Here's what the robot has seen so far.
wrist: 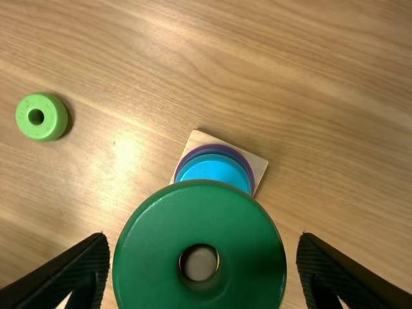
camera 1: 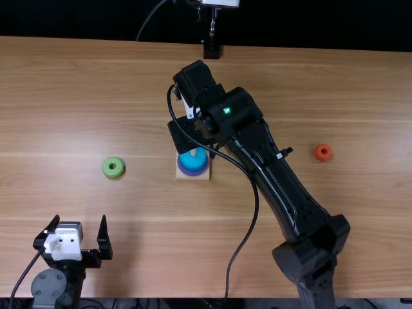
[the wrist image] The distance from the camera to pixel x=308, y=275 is 8.3 centimeters.
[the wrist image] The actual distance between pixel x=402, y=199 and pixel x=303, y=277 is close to 25.1 centimeters.
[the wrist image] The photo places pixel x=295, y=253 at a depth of 27.7 centimeters.
